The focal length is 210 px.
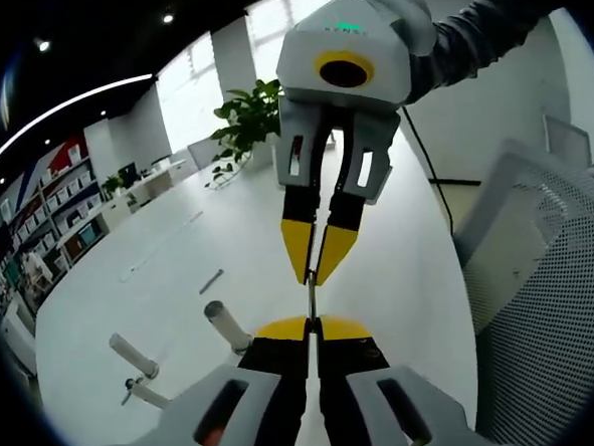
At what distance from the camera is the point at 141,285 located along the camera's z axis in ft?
1.03

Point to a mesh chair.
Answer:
(546,309)

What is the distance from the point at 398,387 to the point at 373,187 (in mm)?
112

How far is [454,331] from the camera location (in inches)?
5.48

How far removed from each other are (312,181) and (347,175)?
0.91 inches

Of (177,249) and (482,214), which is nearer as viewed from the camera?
(482,214)

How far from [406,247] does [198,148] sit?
1.66 m

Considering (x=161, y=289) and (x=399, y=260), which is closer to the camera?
(x=399, y=260)

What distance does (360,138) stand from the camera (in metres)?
0.13

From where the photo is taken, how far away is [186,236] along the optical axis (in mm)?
445

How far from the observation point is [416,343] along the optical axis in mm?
147

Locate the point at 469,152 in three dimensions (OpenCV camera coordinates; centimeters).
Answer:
(185.3, -77.7, 164.7)

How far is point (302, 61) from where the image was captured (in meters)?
0.08

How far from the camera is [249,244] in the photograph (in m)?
0.35

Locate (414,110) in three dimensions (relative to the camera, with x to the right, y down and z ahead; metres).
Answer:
(1.178, -1.148, 1.709)

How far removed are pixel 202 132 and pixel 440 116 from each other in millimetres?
3410

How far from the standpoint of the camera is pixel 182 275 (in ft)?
1.04

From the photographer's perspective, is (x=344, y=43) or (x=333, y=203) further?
(x=333, y=203)

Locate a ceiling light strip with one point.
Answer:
[61,105]
